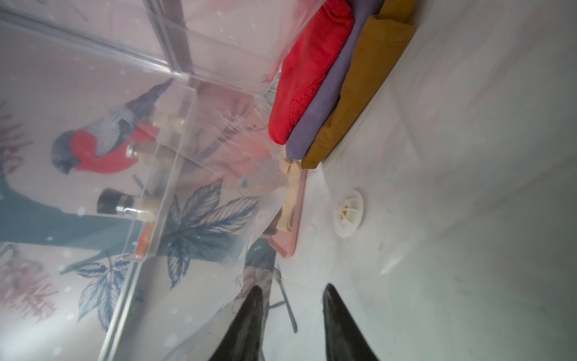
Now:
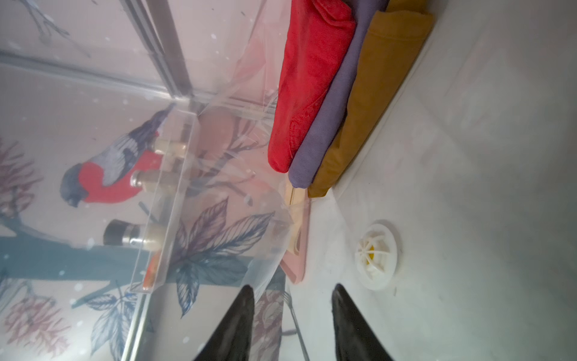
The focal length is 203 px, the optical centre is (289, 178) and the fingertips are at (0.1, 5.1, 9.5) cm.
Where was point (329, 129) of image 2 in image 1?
[323, 110]
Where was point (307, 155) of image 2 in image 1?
[303, 131]
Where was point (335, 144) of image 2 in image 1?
[328, 124]
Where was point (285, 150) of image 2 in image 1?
[285, 124]
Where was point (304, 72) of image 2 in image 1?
[307, 57]
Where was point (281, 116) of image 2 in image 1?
[283, 95]
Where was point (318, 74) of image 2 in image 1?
[319, 61]
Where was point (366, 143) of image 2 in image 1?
[352, 126]
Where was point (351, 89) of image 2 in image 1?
[345, 78]
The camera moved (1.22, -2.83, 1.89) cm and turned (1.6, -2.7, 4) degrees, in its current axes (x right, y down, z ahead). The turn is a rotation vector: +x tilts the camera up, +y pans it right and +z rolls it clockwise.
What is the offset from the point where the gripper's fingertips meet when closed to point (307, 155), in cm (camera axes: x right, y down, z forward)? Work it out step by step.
In image 1: (303, 131)
Lens distortion: small, but non-square pixels can throw off triangulation
Depth ≈ 28.7 cm
Right of the camera ≈ 2.5 cm
Down from the camera ≈ -2.9 cm
Offset = (right, down, depth) - fingertips = (2.5, -2.9, 28.7) - (0.1, 5.1, 9.5) = (2.4, -8.0, 19.2) cm
If I closed now, would that point be between the fingertips? no
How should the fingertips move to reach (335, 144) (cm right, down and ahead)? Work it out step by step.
In image 1: (328, 124)
Lens distortion: small, but non-square pixels can throw off triangulation
Depth ≈ 26.1 cm
Right of the camera ≈ 6.0 cm
Down from the camera ≈ -4.0 cm
Offset = (right, down, depth) - fingertips = (6.0, -4.0, 26.1) - (0.1, 5.1, 9.5) = (5.9, -9.1, 16.6) cm
If I closed now, would that point be between the fingertips? no
